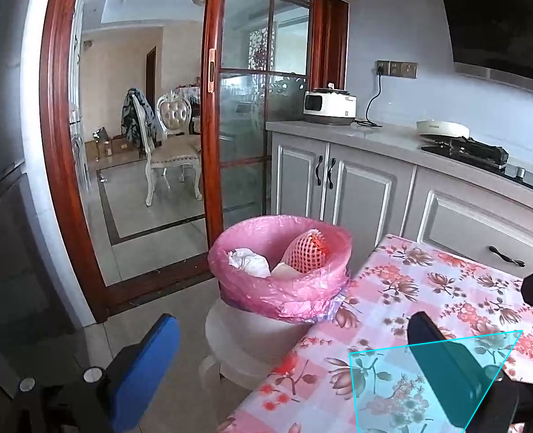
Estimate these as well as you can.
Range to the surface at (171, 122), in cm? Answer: 326 cm
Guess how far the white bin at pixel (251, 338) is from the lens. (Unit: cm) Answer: 47 cm
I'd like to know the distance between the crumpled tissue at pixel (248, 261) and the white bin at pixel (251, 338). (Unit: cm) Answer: 15 cm
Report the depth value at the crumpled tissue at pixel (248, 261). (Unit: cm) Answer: 45 cm
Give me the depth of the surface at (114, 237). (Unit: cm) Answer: 191 cm
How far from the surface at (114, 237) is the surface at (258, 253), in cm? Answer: 176 cm
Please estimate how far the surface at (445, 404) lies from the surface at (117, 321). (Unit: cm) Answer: 141 cm
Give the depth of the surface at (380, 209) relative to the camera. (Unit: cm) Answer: 94 cm
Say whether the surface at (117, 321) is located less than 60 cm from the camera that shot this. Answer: no
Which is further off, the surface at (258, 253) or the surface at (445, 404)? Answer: the surface at (258, 253)
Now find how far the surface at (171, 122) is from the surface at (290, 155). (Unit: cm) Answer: 258 cm
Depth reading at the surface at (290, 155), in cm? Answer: 126 cm
